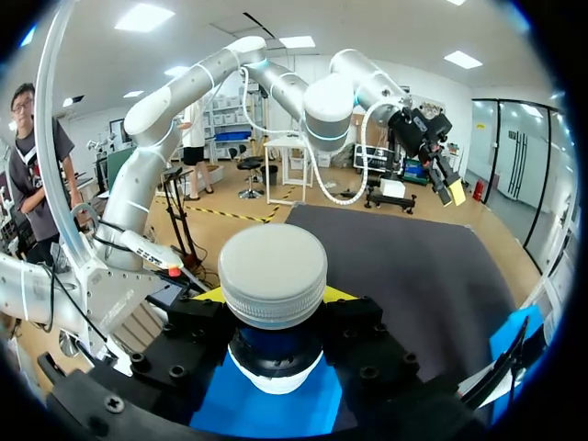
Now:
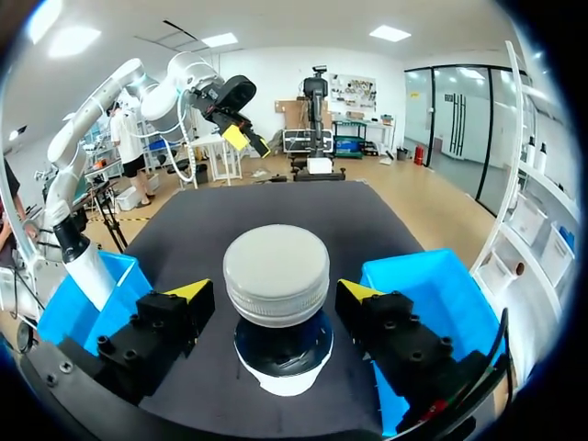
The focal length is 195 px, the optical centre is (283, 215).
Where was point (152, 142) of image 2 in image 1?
[218, 133]
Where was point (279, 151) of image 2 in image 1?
[348, 164]
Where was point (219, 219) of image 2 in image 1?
[374, 257]
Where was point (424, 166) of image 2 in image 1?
[481, 203]
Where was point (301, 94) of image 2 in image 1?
hidden
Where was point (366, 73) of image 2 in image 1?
[436, 96]
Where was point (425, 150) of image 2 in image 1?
[485, 186]
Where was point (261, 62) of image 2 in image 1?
hidden
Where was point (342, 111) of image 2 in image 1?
hidden
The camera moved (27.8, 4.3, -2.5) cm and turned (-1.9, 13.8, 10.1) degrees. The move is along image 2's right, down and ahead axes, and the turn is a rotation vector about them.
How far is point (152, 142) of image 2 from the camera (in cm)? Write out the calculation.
Match in image 1: (218, 133)
Lens distortion: too large to triangulate
Estimated depth ≈ 341.6 cm
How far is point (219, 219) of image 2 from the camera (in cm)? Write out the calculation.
Match in image 1: (374, 257)
Lens distortion: too large to triangulate
Estimated depth ≈ 46.7 cm
